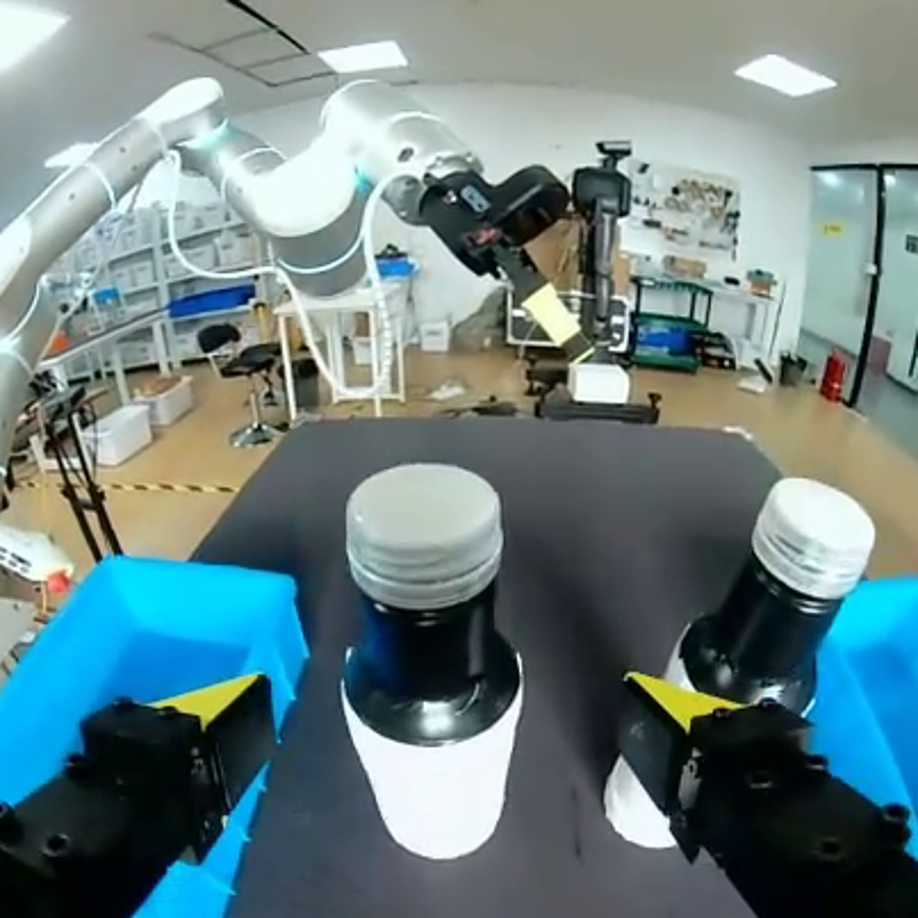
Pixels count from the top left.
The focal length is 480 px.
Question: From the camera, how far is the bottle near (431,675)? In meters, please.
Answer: 0.127

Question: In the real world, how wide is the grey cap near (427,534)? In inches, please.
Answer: 1.5

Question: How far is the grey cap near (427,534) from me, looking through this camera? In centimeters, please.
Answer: 10.8

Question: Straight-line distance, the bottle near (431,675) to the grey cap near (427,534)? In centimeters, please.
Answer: 4.4

